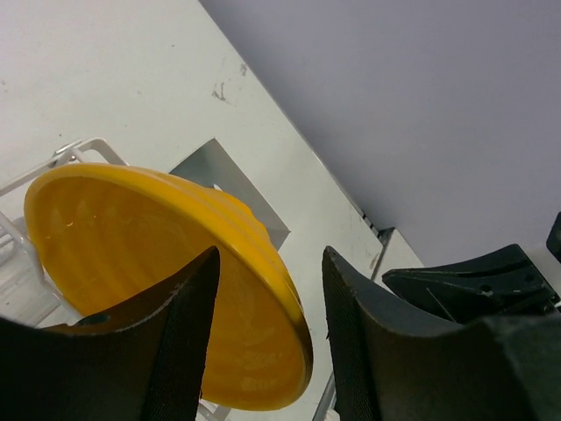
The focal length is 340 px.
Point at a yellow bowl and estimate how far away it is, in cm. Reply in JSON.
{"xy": [114, 228], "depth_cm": 16.9}
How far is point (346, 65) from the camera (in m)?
0.566
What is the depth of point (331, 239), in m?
0.641
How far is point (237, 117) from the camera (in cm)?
55.9
